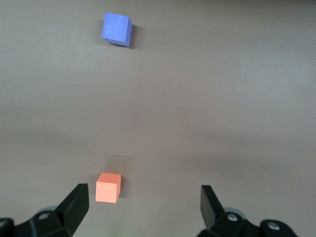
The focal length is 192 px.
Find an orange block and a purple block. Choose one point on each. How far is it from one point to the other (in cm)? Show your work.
Orange block: at (109, 187), depth ≈ 55.3 cm
Purple block: at (117, 28), depth ≈ 47.2 cm
Gap in the image plane ≈ 42.6 cm
Depth gap = 55.3 - 47.2 = 8.1 cm
Straight-line distance = sqrt(gap in the image plane^2 + depth gap^2) = sqrt(42.6^2 + 8.1^2) = 43.4 cm
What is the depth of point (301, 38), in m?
0.53
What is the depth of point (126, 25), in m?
0.47
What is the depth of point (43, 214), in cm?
10.8
